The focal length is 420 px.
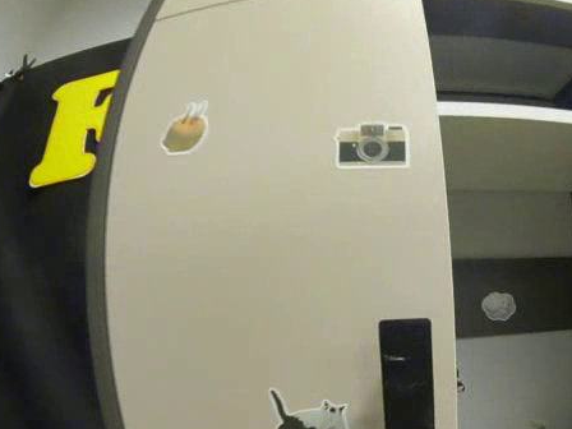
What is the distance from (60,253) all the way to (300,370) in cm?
71.7

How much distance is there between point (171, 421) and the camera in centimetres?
26.2

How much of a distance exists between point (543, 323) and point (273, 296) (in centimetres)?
44.4

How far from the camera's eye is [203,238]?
0.287 metres

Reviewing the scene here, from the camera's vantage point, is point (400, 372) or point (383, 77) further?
point (383, 77)

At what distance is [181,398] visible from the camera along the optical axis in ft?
0.867

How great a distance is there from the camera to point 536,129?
31.9cm

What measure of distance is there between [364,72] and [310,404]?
0.897 ft

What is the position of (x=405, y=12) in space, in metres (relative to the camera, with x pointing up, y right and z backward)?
(0.207, 0.083, -0.310)

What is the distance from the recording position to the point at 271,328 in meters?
0.263

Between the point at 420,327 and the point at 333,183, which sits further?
the point at 333,183

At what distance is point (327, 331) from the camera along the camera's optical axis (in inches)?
10.03

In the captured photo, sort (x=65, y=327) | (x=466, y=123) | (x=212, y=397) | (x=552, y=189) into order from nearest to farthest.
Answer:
(x=212, y=397) < (x=466, y=123) < (x=552, y=189) < (x=65, y=327)

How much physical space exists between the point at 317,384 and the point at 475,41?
1.478 ft

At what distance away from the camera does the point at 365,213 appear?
0.880ft

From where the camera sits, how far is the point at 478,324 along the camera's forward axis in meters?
0.504

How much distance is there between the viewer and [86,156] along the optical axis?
31.31 inches

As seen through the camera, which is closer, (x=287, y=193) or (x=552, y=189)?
(x=287, y=193)

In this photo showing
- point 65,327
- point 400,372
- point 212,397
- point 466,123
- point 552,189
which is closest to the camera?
point 400,372

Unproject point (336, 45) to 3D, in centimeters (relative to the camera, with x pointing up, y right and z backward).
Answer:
(15.8, 2.9, -31.0)

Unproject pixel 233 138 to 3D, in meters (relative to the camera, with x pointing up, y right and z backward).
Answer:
(0.065, -0.041, -0.302)

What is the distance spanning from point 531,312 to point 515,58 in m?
0.407

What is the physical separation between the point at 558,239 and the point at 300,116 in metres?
0.450
